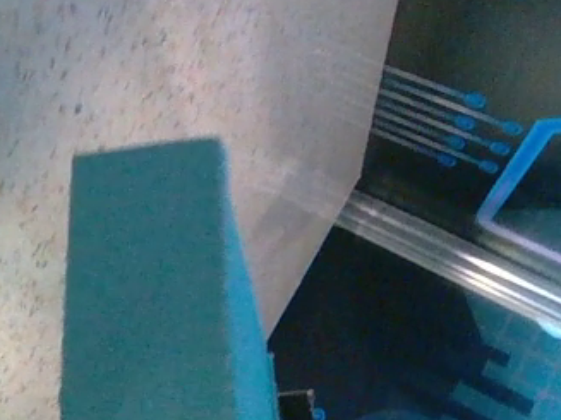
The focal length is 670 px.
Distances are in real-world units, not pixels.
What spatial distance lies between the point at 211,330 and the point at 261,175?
311 millimetres

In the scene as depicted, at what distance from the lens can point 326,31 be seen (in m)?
0.40

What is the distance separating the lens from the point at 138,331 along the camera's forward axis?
0.10m

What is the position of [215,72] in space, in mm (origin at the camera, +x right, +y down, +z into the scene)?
(-27, -55, 274)

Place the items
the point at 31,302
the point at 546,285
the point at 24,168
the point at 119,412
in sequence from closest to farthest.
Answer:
the point at 119,412
the point at 24,168
the point at 31,302
the point at 546,285

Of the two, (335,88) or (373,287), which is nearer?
(335,88)

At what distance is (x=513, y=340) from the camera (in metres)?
0.83

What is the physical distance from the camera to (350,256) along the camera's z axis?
2.900ft

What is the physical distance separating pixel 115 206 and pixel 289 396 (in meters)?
0.25

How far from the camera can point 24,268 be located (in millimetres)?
200

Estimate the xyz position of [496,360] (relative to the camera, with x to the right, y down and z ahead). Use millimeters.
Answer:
(257, 182, 826)

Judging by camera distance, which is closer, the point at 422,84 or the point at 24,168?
the point at 24,168

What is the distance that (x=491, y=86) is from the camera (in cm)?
59.3

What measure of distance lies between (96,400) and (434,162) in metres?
0.67

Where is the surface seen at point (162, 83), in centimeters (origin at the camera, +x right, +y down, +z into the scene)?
(-4.2, -4.4, 23.4)

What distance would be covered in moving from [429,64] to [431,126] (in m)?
0.09

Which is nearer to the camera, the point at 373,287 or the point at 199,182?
the point at 199,182

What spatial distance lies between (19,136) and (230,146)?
169mm

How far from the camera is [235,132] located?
0.33m

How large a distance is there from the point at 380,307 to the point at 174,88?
654 mm

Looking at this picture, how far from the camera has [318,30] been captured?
0.38 meters

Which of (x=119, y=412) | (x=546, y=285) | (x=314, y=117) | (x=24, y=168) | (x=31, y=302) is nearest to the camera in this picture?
(x=119, y=412)

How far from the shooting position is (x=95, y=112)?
199 mm
